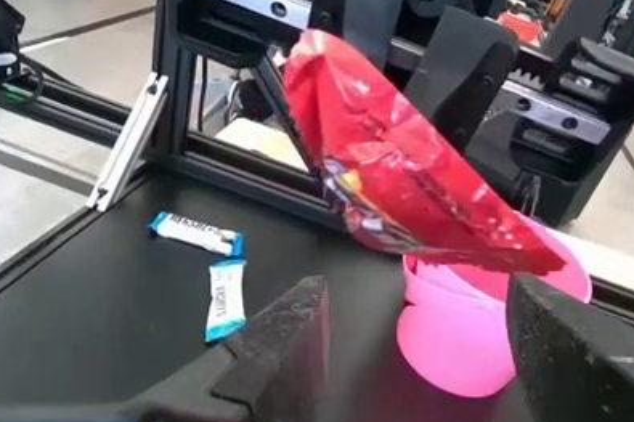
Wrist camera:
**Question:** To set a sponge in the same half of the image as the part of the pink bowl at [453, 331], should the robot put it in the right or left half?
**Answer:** right

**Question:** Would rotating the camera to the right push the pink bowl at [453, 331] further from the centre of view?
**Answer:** no

